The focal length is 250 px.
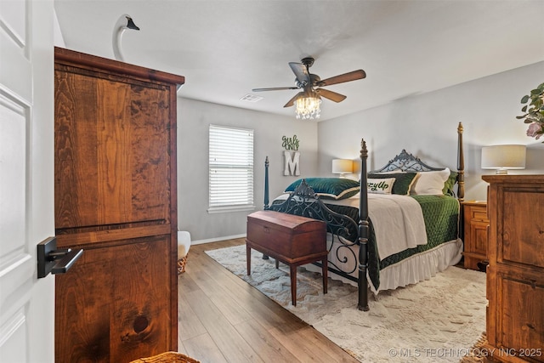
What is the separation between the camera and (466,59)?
9.32 ft

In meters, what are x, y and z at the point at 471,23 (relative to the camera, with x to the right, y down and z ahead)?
(1.74, -1.38, 2.14)

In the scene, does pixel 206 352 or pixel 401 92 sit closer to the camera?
pixel 206 352

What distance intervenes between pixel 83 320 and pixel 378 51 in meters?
3.15

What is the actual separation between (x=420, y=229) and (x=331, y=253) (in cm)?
101

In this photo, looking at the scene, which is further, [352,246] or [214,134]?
[214,134]

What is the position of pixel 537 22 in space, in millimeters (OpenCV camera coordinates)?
(2302, -1378, 2131)

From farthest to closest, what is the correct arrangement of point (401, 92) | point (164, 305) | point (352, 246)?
point (401, 92), point (352, 246), point (164, 305)

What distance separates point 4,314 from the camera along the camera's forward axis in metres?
0.45

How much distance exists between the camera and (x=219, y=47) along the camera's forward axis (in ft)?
8.25

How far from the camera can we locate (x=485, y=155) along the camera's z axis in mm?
3008

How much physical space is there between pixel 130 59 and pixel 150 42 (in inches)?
21.4

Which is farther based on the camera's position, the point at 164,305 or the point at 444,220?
the point at 444,220

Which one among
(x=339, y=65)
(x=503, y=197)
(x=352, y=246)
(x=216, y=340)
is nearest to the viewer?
(x=503, y=197)

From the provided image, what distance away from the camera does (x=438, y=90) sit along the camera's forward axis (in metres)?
3.84

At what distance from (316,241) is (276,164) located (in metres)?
3.12

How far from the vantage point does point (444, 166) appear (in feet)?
12.4

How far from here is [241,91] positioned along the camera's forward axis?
3840 millimetres

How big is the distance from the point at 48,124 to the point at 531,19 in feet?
11.1

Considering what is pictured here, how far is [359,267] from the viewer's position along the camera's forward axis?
7.07 feet

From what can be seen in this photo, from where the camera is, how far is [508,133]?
3148 millimetres

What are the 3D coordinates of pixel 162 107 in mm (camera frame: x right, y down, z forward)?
(-457, -309, 1028)

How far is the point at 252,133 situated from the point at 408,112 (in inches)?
112
